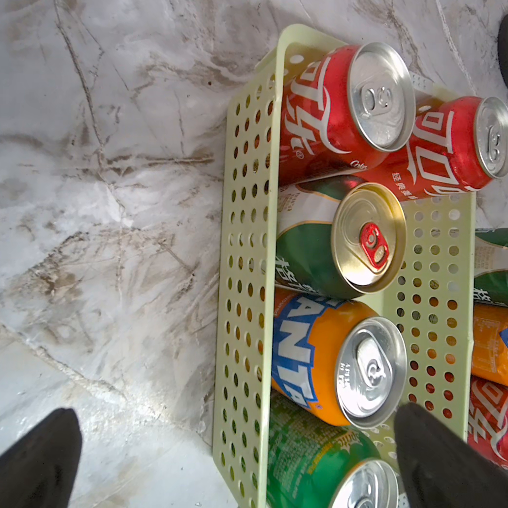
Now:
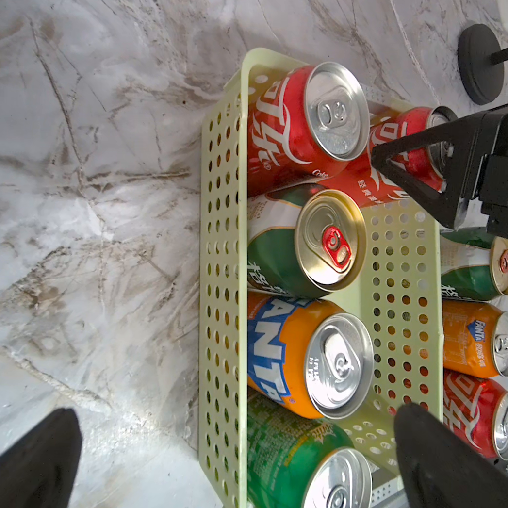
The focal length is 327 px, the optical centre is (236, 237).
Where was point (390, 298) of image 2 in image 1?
[416, 299]
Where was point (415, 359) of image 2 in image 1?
[440, 364]
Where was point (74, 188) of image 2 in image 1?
[93, 171]
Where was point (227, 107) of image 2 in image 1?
[258, 89]
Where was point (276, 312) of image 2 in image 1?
[304, 312]
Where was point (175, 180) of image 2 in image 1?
[198, 166]
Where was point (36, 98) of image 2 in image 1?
[56, 74]
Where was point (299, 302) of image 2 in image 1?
[328, 302]
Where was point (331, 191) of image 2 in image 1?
[371, 185]
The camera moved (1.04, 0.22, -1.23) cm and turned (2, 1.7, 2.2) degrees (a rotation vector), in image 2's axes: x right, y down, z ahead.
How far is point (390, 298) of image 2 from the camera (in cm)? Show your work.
Match in image 1: (416, 299)
Lens distortion: small
With the camera's turn undone = (416, 299) rotated by (-2, -1.7, -2.2) degrees = (407, 303)
Parallax in x = 407 − 390 = 17 px
Pixels from centre = 407 − 236 = 171 px
Depth = (focal length × move right − pixels from centre × move ahead) ÷ parallax = (327 × 1.04 − 171 × (-1.23)) ÷ 17 = (340.08 − (-210.33)) ÷ 17 = 550.41 ÷ 17 = 32.4 cm
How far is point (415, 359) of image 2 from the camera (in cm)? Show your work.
Match in image 1: (440, 364)
Lens distortion: small, but non-square pixels can throw off triangulation
Depth by eye ≈ 30.6 cm
